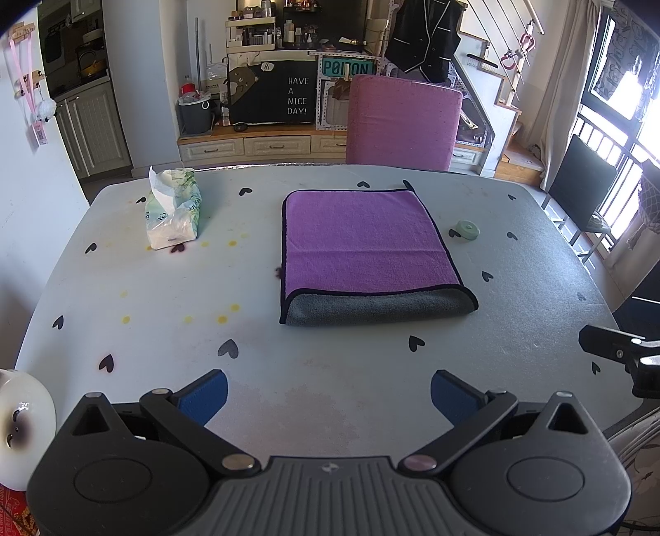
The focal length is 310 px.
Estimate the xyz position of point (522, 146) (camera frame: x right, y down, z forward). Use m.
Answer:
(1.963, -1.571, 2.389)

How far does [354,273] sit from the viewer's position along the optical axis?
47.4 cm

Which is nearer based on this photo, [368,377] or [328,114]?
[368,377]

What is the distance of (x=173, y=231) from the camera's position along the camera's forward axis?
0.47 m

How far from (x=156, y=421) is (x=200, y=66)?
2.62 m

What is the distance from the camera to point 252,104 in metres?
1.77

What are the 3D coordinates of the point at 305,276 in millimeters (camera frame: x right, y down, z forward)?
(-35, -36, 464)

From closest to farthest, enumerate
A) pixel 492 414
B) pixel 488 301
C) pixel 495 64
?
pixel 492 414 < pixel 488 301 < pixel 495 64

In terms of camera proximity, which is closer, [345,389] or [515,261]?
[345,389]

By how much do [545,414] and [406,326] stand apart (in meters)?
0.36

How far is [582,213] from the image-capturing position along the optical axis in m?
1.28

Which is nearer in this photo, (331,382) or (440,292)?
(331,382)

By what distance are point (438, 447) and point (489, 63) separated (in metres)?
2.44

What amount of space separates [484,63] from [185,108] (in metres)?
2.12

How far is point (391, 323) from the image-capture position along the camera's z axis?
1.406ft

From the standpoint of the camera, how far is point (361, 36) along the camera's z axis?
64.70 inches

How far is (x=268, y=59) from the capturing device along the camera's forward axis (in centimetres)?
151.1

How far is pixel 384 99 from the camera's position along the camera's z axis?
5.069 ft

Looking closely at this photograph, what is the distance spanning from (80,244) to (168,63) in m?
1.79

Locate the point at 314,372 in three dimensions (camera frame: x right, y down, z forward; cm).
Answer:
(-1.9, 8.9, 37.6)

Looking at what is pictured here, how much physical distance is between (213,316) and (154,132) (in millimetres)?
2084

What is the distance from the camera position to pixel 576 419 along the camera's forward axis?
0.07 m

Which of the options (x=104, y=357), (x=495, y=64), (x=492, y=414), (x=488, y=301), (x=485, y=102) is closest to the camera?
(x=492, y=414)
